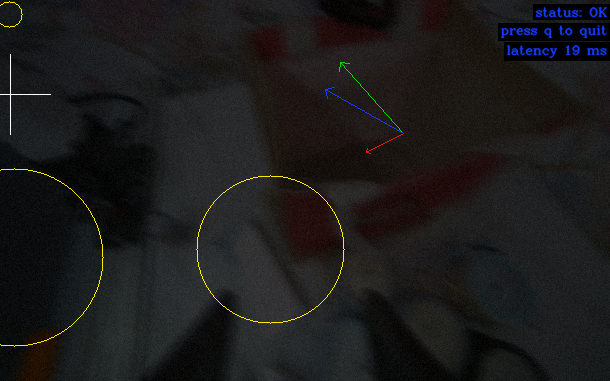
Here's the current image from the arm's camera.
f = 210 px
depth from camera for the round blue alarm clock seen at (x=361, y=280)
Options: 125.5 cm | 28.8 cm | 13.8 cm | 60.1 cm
28.8 cm
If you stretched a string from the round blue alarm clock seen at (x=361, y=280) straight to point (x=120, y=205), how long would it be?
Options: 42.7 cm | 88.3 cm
42.7 cm
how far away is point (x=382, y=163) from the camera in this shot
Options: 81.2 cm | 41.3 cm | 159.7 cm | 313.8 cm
41.3 cm
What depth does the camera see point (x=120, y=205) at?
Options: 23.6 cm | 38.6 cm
38.6 cm
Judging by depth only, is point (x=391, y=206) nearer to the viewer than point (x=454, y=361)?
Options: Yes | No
Yes
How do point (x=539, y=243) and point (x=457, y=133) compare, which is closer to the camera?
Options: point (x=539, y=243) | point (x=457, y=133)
point (x=457, y=133)
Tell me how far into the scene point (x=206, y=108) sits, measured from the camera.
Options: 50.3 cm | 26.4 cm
50.3 cm
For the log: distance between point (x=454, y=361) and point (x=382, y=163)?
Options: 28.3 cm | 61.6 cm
28.3 cm
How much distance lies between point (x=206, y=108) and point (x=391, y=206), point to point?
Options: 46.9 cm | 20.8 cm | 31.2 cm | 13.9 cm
46.9 cm
